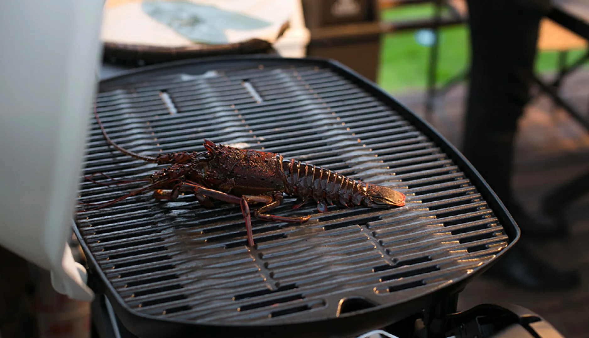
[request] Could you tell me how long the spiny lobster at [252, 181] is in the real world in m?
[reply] 0.424m.
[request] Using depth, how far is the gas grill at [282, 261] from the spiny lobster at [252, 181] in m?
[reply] 0.151m.
